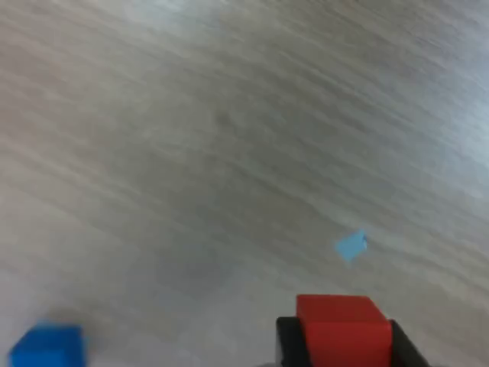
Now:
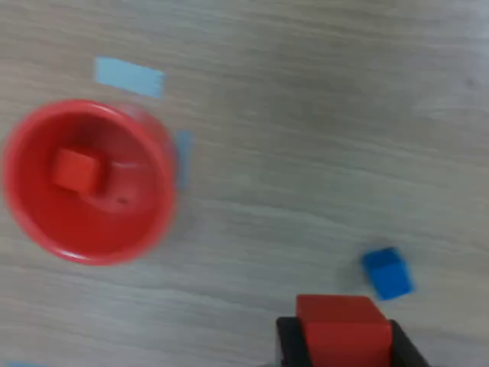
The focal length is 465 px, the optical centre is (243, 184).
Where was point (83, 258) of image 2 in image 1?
out of view
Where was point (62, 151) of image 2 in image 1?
out of view
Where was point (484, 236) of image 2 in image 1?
[208, 344]
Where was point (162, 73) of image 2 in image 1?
out of view
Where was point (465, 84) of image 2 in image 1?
[212, 120]
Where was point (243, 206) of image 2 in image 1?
out of view
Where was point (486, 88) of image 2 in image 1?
[239, 133]
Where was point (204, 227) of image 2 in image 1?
out of view
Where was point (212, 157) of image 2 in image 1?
out of view
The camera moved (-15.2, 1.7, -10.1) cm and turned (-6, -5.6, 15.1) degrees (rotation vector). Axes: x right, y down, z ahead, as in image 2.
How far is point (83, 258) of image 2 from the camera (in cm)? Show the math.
In image 1: out of view, so can't triangulate
Depth by eye: about 27.1 cm
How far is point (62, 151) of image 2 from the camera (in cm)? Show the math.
In image 1: out of view, so can't triangulate
Depth by eye: about 29.9 cm
